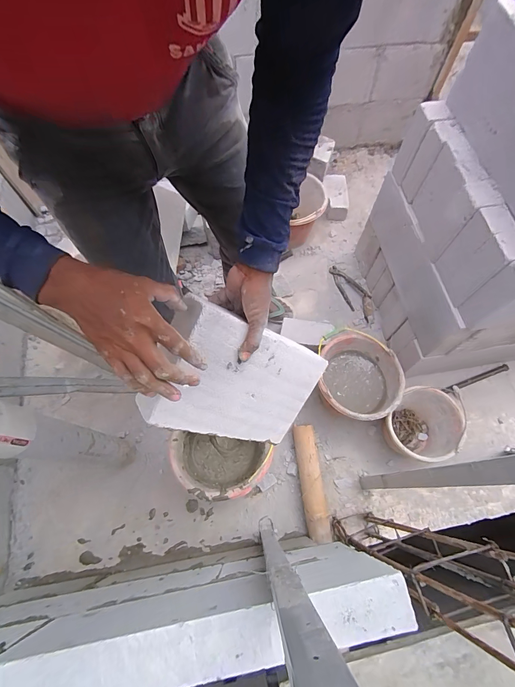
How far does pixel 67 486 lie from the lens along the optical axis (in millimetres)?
1013

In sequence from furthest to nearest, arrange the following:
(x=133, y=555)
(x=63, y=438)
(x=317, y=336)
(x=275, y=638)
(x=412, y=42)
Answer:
(x=412, y=42) > (x=317, y=336) > (x=133, y=555) > (x=63, y=438) > (x=275, y=638)

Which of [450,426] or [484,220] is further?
[450,426]

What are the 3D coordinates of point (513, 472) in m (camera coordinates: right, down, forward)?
(0.358, 0.182, 0.435)

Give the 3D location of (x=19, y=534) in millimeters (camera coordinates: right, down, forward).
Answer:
(-718, 580, 949)

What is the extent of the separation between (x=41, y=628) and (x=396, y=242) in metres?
1.334

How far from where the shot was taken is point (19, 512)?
974mm

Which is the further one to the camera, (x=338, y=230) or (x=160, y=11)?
(x=338, y=230)

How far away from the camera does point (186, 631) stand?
42.1 cm

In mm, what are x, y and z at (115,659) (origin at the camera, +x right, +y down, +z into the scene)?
(-190, 424, 404)

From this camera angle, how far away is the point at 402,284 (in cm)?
110.9

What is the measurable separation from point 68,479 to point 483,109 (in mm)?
1525

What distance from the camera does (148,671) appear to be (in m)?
0.399

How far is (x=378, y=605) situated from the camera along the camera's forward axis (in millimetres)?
434

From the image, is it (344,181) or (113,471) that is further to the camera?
(344,181)

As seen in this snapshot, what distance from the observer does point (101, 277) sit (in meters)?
0.374

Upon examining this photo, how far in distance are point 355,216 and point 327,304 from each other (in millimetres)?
487

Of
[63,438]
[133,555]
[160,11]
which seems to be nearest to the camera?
[160,11]

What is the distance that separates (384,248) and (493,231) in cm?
48.2

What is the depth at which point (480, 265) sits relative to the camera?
2.609 feet

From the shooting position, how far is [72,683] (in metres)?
0.392

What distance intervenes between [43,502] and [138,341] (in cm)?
96.1

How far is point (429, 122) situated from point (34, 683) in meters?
1.392
